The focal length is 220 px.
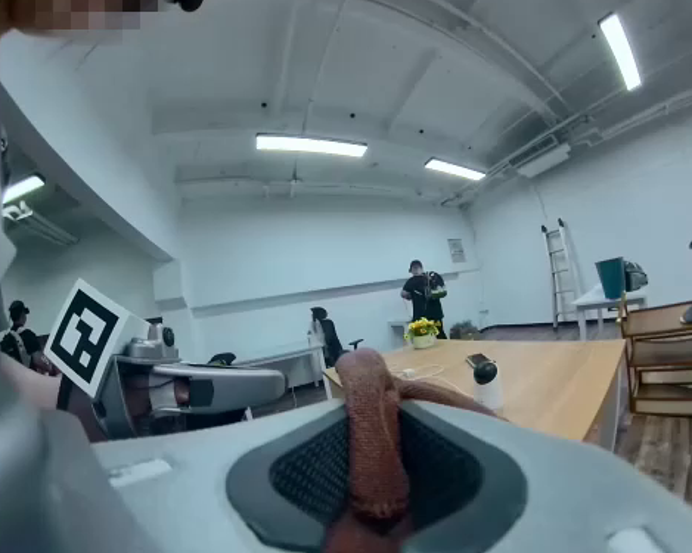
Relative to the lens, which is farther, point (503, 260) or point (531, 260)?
point (503, 260)

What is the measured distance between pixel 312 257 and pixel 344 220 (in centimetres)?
84.8

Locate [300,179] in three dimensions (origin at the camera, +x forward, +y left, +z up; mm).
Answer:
(3083, 674, 1386)

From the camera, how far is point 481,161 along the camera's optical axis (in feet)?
11.249

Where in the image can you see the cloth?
(372, 447)

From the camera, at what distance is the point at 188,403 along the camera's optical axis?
0.128 m

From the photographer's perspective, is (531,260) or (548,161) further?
(531,260)

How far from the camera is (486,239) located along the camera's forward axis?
4.293 metres

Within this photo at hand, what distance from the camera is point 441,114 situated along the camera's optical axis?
2.520 m

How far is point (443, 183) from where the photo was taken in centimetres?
402.4

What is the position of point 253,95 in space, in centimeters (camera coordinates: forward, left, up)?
(197.8, 104.3, 191.3)

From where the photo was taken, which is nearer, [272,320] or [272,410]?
[272,410]

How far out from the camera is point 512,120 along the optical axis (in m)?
2.455

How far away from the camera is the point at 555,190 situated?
108.51 inches

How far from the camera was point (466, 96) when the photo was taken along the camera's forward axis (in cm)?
219.0

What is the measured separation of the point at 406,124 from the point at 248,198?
2.532 metres

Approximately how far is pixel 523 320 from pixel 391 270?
2.851 m

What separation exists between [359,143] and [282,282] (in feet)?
6.801
